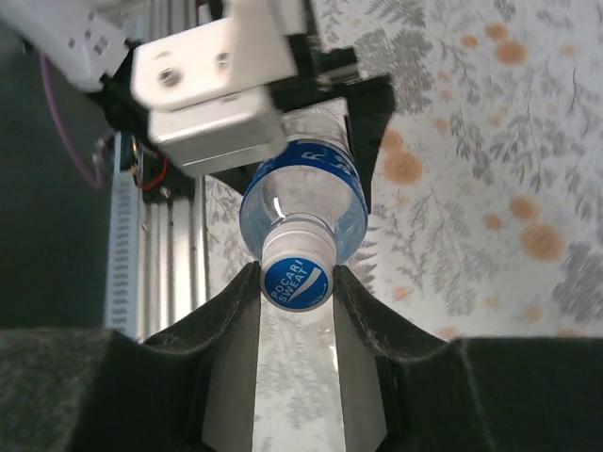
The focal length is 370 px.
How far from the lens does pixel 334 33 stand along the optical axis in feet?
1.789

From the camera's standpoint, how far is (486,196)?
42.7 cm

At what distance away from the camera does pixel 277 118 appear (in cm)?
12.1

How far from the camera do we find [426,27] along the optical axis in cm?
52.3

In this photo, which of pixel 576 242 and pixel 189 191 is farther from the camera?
pixel 189 191

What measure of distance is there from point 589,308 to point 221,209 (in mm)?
421

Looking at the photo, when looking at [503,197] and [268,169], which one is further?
[503,197]

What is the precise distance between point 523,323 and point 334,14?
0.492 metres

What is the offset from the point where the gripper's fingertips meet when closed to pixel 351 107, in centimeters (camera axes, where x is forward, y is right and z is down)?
(1.9, 2.4, -7.2)

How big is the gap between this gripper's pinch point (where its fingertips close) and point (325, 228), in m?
0.022

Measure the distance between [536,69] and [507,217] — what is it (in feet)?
0.699

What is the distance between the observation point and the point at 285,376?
0.223ft

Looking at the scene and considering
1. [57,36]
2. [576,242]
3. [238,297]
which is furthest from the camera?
[576,242]

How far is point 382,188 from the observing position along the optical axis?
0.451m

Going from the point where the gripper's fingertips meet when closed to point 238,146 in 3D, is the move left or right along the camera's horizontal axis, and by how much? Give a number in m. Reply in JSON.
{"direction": "left", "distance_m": 0.020}

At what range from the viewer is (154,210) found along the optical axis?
0.492 metres

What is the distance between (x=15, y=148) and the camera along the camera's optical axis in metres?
0.571

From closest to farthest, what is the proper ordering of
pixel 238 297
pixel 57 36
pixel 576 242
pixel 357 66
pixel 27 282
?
1. pixel 238 297
2. pixel 357 66
3. pixel 57 36
4. pixel 576 242
5. pixel 27 282

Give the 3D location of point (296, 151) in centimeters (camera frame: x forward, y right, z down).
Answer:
(18.5, -0.4, -3.7)

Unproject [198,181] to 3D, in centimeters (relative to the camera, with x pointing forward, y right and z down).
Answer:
(49.9, -14.1, -5.8)

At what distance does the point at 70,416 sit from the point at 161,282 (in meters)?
0.458

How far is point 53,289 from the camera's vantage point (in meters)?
0.476

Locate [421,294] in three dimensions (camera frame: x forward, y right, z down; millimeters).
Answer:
(402, 129, 76)

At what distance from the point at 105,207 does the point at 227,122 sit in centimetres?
46.5

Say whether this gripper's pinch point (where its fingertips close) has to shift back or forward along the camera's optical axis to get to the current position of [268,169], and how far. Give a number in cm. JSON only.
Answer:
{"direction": "forward", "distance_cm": 2.8}

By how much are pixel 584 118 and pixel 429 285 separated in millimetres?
281

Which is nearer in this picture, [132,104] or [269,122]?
[269,122]
